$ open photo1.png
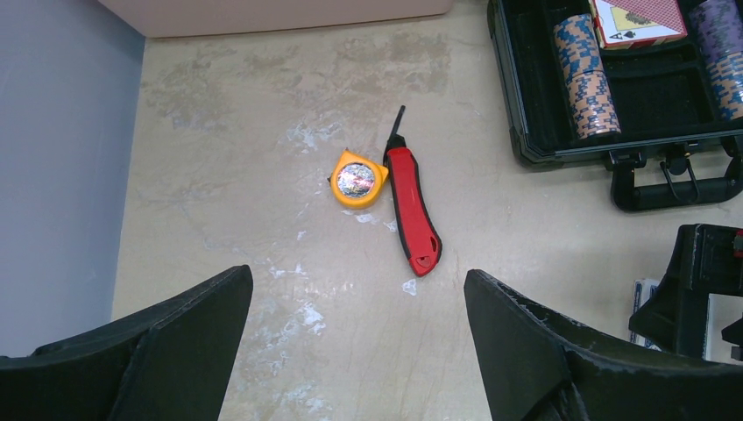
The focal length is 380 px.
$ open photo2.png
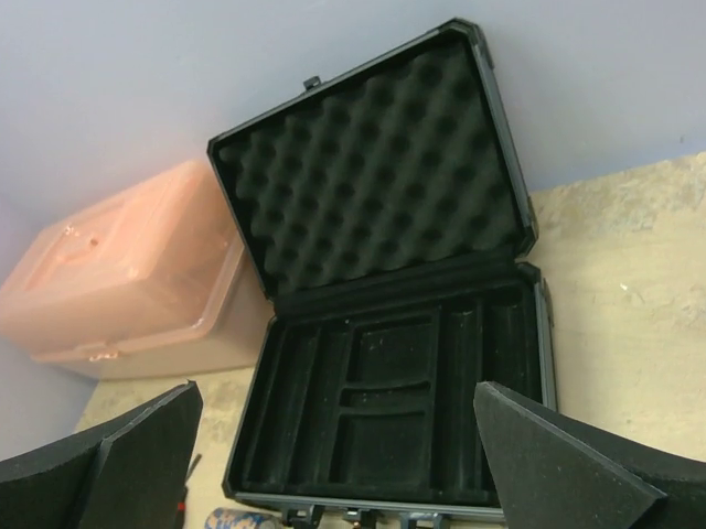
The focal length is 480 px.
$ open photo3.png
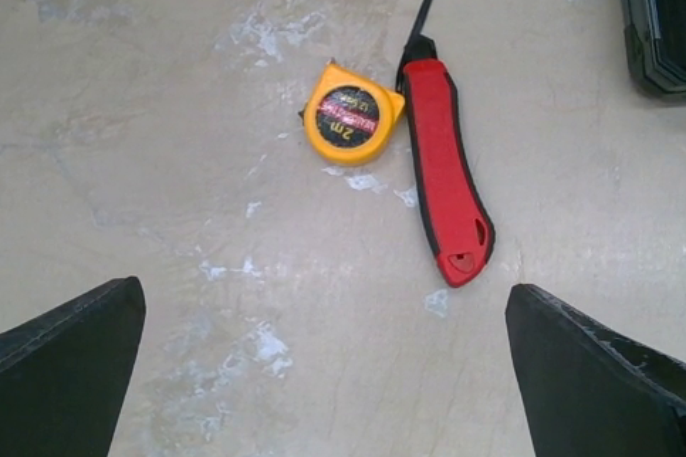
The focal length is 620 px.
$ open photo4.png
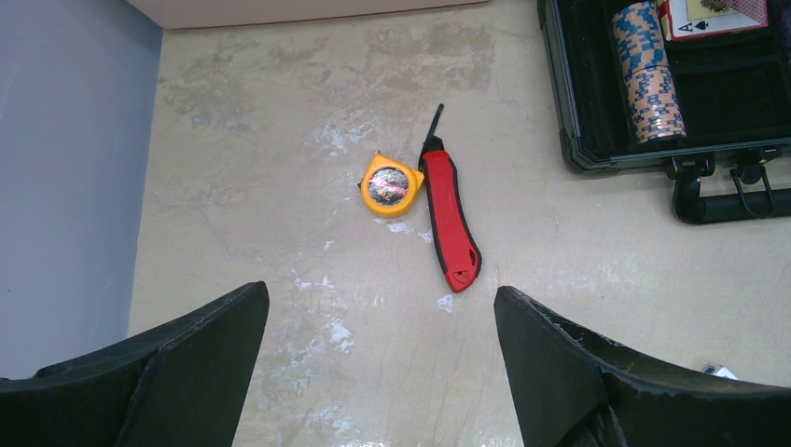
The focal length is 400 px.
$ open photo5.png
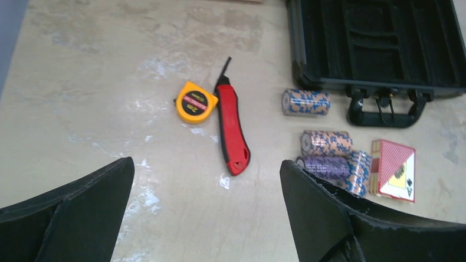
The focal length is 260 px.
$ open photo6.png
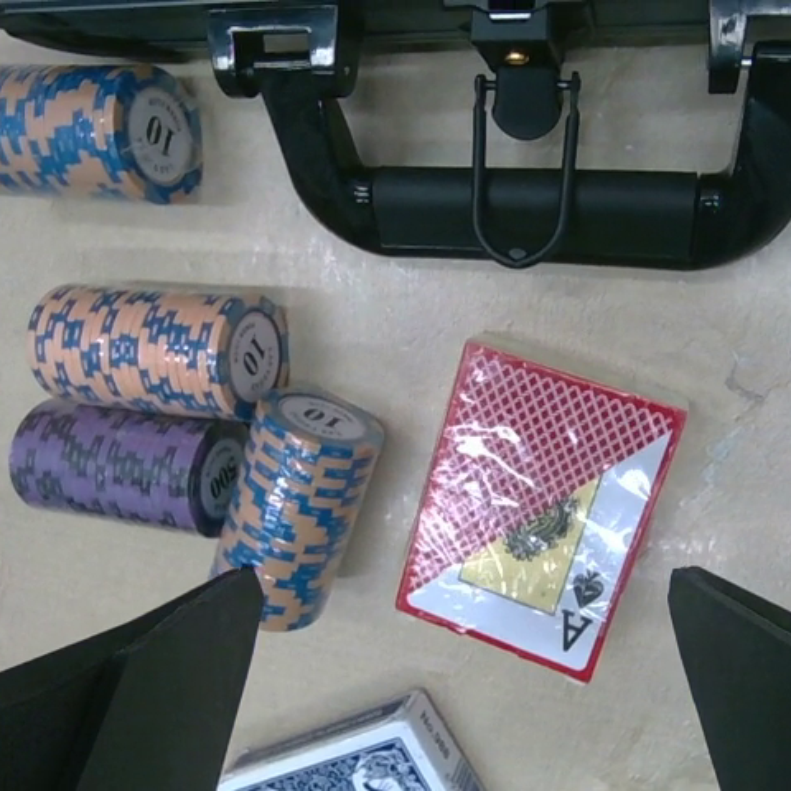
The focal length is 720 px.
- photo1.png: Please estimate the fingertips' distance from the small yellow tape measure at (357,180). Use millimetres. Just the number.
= 271
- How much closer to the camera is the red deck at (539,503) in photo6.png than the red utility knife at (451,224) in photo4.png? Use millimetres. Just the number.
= 181
